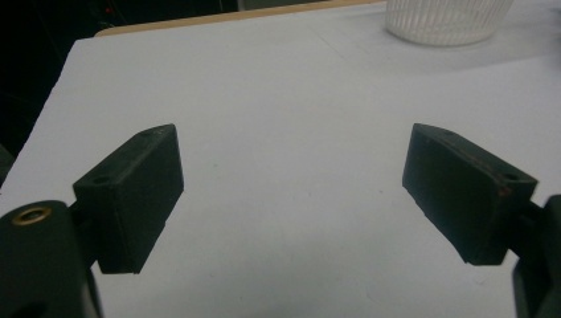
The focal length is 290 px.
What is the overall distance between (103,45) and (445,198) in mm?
383

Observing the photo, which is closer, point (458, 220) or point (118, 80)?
point (458, 220)

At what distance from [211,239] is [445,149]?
0.12 meters

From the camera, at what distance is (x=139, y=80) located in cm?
27.1

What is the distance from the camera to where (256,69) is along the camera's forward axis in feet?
0.93

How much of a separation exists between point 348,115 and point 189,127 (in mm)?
122

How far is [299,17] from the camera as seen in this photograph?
388 mm

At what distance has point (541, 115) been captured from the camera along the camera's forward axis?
0.724ft

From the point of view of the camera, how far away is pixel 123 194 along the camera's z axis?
68mm

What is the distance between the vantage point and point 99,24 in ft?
4.83

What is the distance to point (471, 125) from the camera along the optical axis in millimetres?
213

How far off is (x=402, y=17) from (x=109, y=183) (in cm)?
33.9

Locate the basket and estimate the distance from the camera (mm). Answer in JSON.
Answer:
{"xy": [449, 20], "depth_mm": 289}

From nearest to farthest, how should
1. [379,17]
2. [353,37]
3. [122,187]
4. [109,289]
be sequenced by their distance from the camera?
[122,187]
[109,289]
[353,37]
[379,17]

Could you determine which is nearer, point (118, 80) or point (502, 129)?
point (502, 129)

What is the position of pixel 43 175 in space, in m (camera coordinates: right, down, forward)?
(-0.154, 0.011, 0.184)

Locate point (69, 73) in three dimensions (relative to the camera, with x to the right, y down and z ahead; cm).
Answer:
(-21.2, -8.6, 28.5)

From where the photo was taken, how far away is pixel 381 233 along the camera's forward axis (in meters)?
0.15
